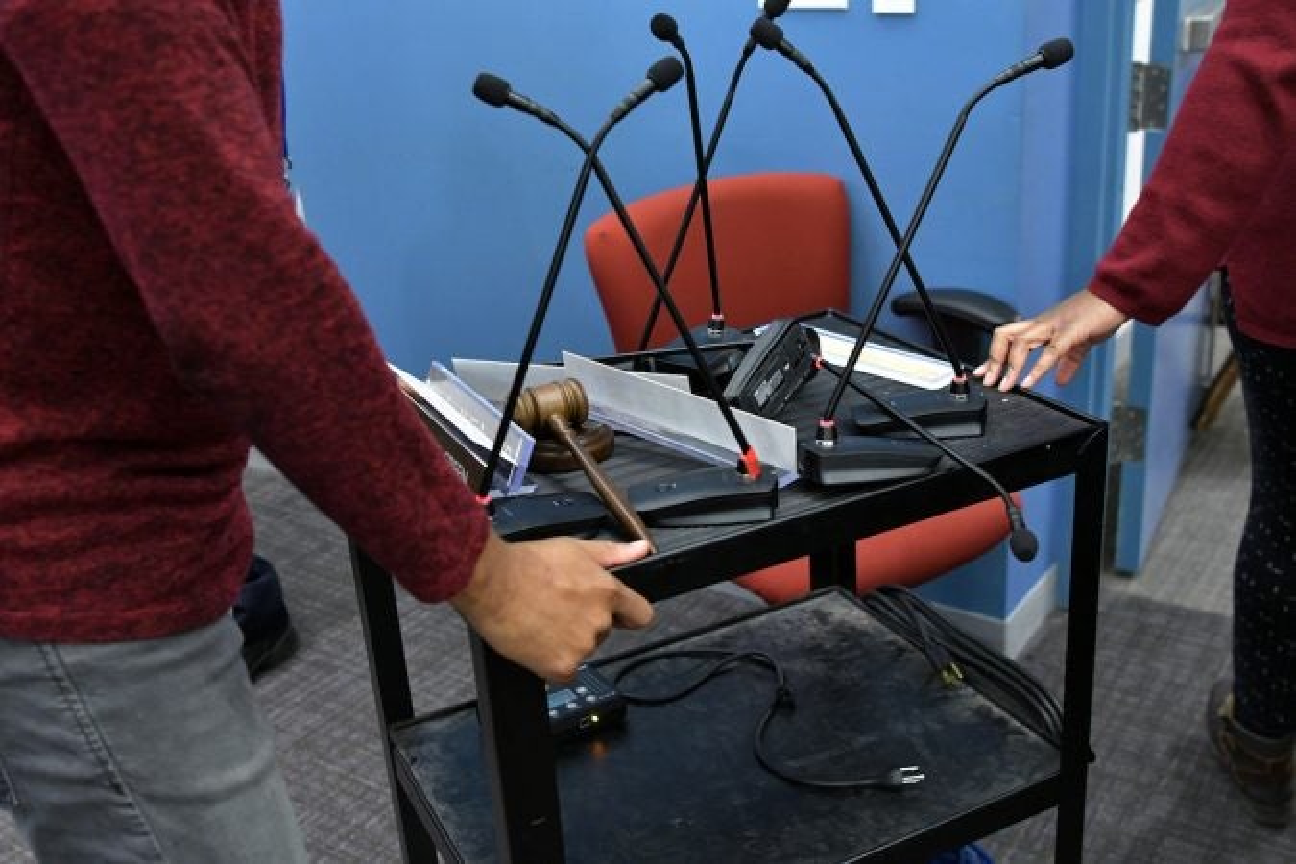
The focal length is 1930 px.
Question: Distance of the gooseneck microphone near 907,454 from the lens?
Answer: I'd say 182.7 cm.

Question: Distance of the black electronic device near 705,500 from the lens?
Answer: I'd say 178.1 cm.

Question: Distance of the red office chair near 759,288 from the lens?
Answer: I'd say 309.8 cm.

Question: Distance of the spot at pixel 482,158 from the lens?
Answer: I'd say 370.6 cm.

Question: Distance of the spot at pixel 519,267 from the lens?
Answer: I'd say 376.2 cm.

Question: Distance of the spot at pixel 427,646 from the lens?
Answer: I'd say 348.7 cm.

